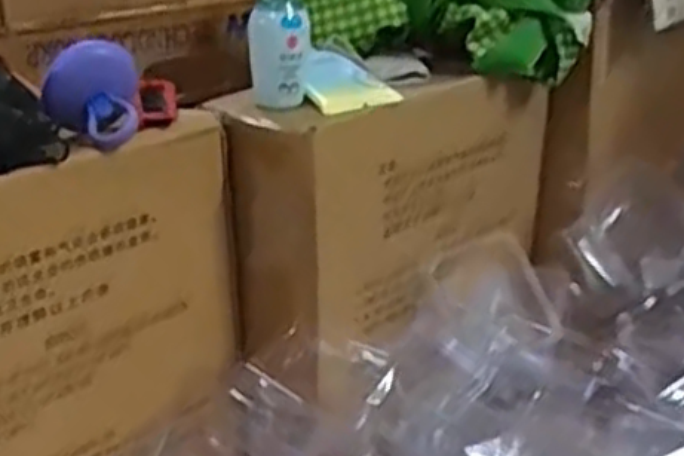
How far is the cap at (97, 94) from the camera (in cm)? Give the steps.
Edge pixels: (99, 38), (100, 149)
Real span: about 6.6 cm
Span in pixels = sqrt((100 - 99)^2 + (149 - 38)^2) = 111 px
Focal length: about 960 px
Depth = focal length * real span / span in pixels = 960 * 6.6 / 111 = 57.1 cm
